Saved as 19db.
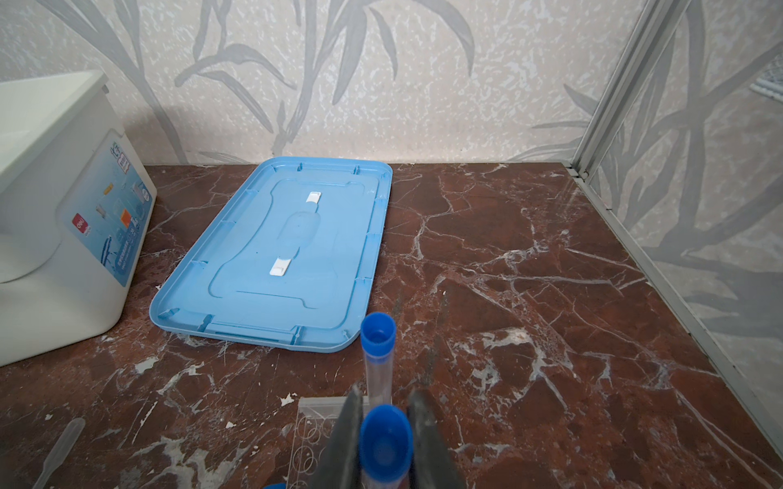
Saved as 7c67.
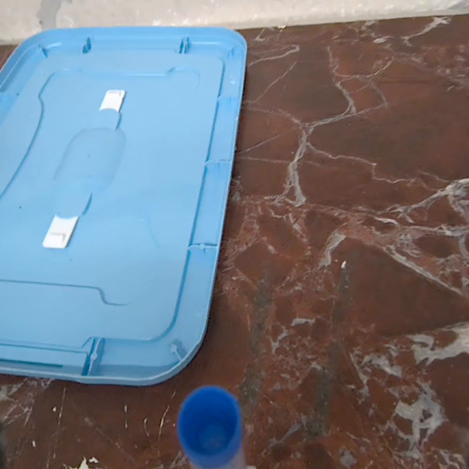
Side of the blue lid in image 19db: left.
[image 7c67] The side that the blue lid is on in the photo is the left.
